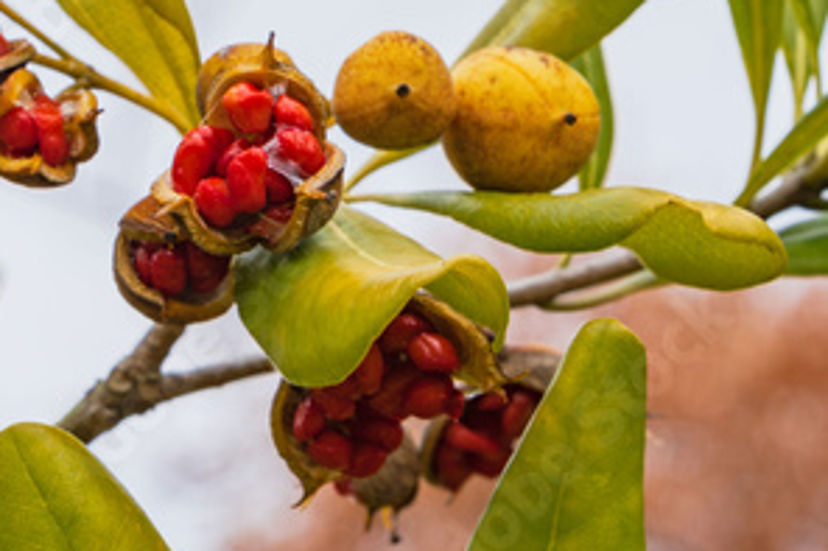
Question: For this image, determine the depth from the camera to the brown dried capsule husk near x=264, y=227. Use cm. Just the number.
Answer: 20.7

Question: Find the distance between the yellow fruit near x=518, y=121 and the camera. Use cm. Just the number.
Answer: 21.4

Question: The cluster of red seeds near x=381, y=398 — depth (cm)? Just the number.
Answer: 21.0

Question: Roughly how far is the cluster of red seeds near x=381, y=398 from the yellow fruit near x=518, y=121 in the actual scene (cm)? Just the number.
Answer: 2.7

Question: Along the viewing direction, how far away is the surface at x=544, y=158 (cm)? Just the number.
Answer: 21.5

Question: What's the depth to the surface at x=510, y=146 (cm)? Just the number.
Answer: 21.5

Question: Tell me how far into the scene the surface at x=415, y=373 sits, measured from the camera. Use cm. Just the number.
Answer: 20.9

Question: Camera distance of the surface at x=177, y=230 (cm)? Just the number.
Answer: 20.8

